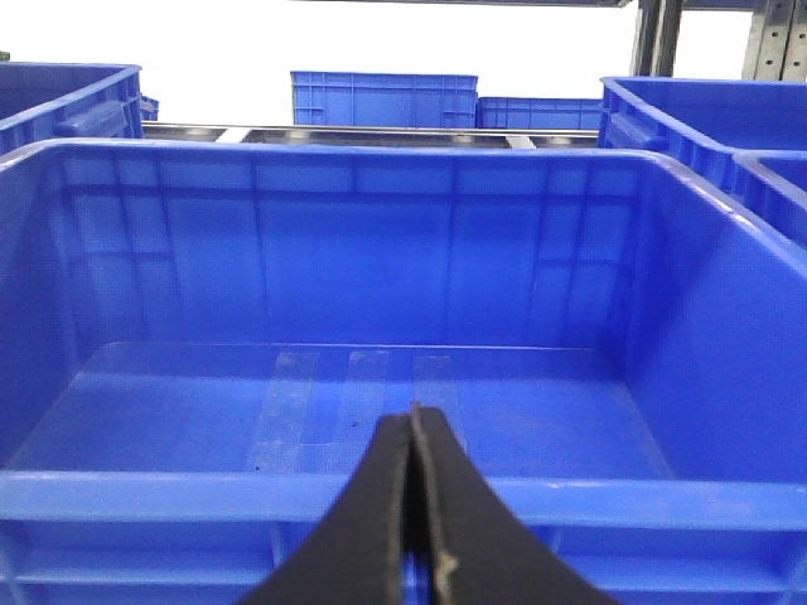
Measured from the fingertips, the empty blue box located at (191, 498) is 6.2cm away.
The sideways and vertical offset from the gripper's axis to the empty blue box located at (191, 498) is 5.2cm left and 2.7cm down.
